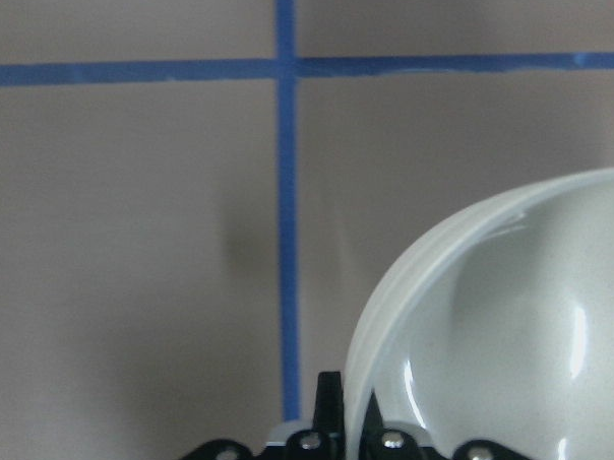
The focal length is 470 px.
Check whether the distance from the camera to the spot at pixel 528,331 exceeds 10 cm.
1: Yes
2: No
1
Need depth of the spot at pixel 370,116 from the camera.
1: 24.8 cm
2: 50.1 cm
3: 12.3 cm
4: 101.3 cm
1
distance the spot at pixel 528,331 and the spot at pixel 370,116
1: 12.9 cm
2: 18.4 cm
1
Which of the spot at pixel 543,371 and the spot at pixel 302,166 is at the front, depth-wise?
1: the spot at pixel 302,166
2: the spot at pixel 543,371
2
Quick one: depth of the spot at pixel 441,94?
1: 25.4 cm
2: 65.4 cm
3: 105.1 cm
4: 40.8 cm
1
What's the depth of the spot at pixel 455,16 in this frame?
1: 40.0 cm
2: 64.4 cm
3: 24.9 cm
3
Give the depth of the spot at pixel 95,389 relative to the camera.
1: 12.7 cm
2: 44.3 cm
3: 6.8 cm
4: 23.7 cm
4
